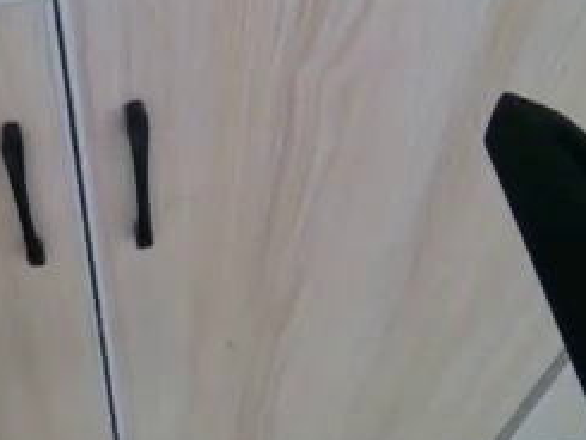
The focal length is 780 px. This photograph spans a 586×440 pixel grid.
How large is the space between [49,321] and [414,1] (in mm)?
346

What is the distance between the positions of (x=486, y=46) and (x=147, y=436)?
546 mm

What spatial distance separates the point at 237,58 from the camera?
412 mm

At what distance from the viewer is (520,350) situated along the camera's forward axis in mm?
882

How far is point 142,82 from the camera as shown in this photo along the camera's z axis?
15.84 inches

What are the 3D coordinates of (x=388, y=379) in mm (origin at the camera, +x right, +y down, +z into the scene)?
(92, 160, 855)

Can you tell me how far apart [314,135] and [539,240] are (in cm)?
37.0

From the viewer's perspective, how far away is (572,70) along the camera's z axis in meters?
0.52

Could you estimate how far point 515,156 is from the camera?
12.8 cm

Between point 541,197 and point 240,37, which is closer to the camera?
point 541,197

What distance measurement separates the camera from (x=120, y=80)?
0.40 m

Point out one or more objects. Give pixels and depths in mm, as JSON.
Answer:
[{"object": "cabinet doors", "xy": [328, 204], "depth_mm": 556}]

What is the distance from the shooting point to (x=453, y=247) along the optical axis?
2.180 ft

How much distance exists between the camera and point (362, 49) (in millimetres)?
440

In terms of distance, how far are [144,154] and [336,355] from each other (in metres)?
0.38

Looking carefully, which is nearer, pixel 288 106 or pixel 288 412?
pixel 288 106

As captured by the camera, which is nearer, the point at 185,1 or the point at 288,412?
the point at 185,1

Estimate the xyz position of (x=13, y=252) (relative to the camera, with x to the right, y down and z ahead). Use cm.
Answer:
(-18.0, 2.2, 49.4)
